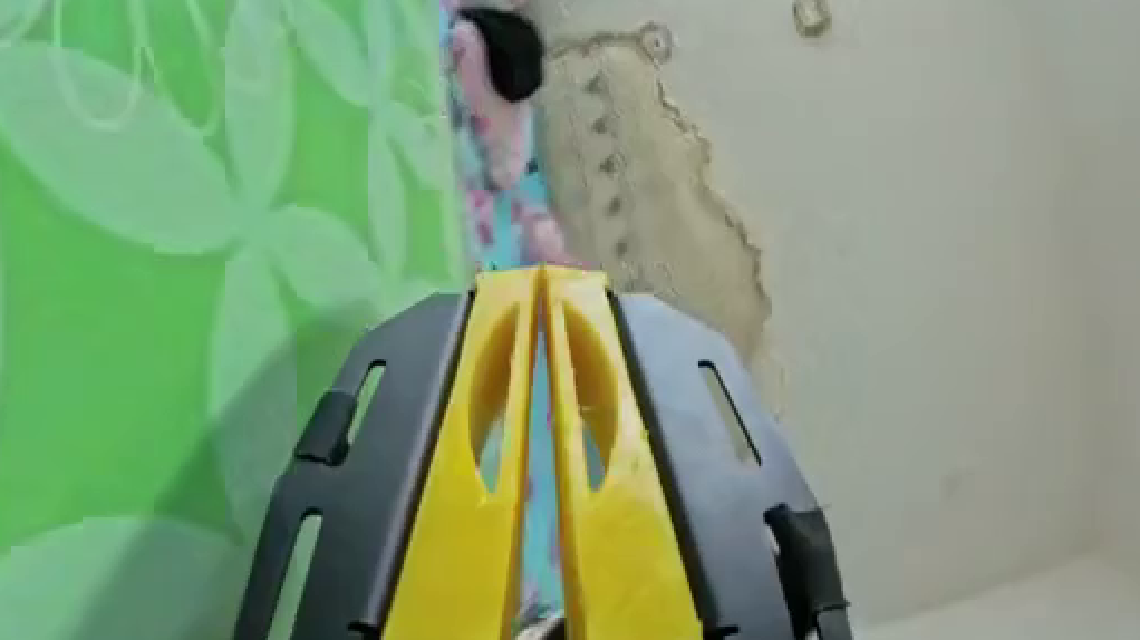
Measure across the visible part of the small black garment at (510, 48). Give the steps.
Physical size ≈ 26.7 cm
Endpoints: (493, 10), (532, 95)
Size in pixels = √((532 − 493)² + (95 − 10)²) = 94 px
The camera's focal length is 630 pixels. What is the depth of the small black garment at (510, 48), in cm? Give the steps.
Distance from the camera = focal length × physical size ÷ size in pixels = 630 × 26.7 ÷ 94 = 178.9 cm
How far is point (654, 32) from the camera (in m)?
2.739
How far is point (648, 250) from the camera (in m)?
2.414
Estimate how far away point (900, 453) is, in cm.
254.9
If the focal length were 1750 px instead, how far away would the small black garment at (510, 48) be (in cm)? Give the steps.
Distance from the camera = focal length × physical size ÷ size in pixels = 1750 × 26.7 ÷ 94 = 497.1 cm
